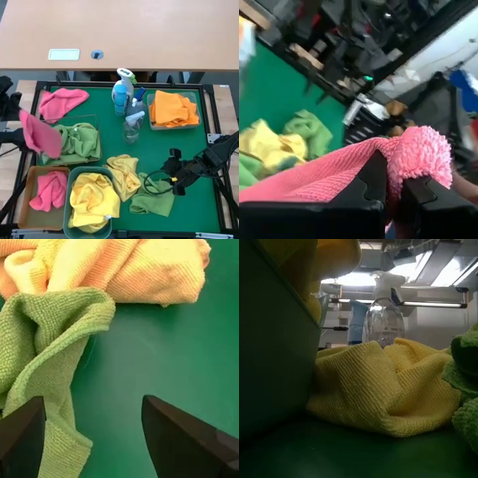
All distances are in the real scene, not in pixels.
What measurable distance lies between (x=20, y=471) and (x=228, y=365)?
21.3 centimetres

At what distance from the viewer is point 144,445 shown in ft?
0.706

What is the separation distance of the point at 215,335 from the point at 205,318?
1.7 cm

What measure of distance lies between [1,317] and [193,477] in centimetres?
13.1

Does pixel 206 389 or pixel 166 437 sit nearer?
pixel 166 437

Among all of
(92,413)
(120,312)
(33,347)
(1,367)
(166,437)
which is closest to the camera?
(166,437)

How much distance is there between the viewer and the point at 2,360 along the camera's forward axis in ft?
0.496

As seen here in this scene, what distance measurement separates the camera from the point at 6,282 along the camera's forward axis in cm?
23.0

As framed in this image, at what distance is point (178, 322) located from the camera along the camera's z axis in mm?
252

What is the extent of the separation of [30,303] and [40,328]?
1.6 centimetres

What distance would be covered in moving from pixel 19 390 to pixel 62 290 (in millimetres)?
73

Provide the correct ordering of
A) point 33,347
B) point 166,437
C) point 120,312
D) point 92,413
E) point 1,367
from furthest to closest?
point 120,312
point 92,413
point 33,347
point 1,367
point 166,437

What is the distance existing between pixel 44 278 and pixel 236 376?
176 millimetres

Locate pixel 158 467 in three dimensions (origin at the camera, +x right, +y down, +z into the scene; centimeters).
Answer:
(1.4, 4.0, 10.1)

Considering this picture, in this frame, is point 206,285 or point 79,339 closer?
point 79,339

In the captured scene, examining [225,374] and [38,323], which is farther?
[225,374]

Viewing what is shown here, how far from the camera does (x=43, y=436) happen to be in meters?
0.092

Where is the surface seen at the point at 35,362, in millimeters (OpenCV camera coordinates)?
(-48, 2, 148)

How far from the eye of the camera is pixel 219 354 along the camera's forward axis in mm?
246

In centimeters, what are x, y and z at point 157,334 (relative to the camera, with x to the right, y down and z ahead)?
(3.2, -2.1, 24.6)

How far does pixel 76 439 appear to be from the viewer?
179mm

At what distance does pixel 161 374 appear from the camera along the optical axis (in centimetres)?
23.5

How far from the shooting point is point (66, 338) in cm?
15.4
